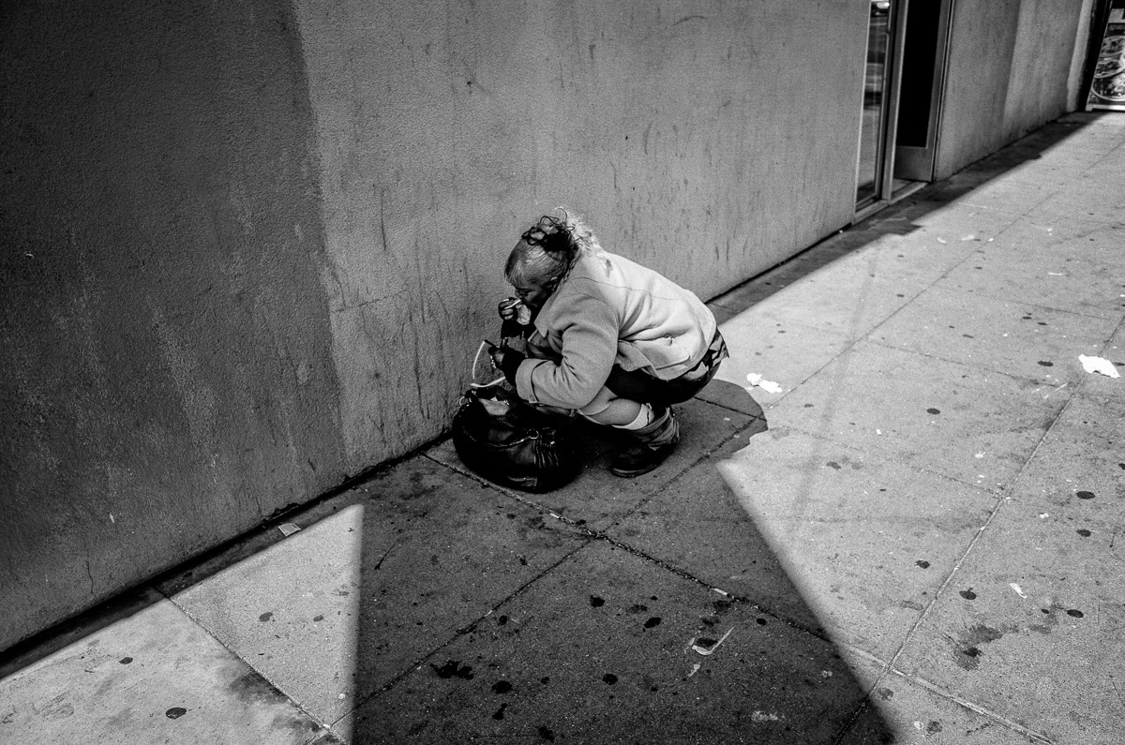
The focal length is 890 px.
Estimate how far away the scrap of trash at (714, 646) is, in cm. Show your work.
Edge pixels: (690, 644), (732, 631)
Real size ≈ 14.4 cm
Apparent size = sqrt((732 - 690)^2 + (644 - 631)^2) = 44 px
Distance = focal length * real size / apparent size = 890 * 14.4 / 44 = 291.3 cm
